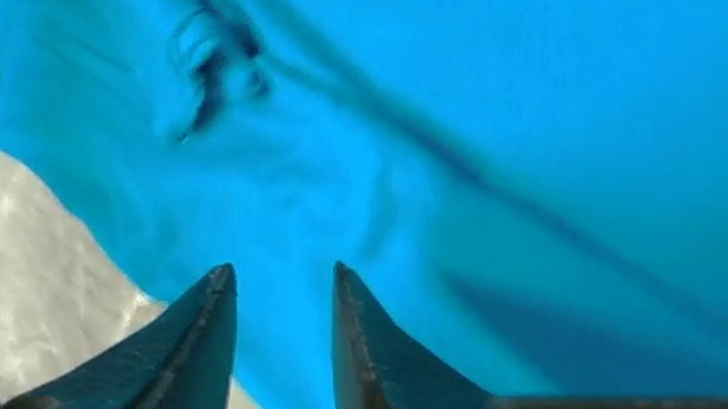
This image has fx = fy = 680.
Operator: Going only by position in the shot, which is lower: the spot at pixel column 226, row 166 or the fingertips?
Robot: The fingertips
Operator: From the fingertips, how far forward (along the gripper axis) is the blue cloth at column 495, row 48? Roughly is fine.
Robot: Roughly 4 centimetres
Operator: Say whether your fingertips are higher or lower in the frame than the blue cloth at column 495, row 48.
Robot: Lower
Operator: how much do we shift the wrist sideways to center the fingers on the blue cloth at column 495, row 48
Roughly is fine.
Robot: Right 5 centimetres
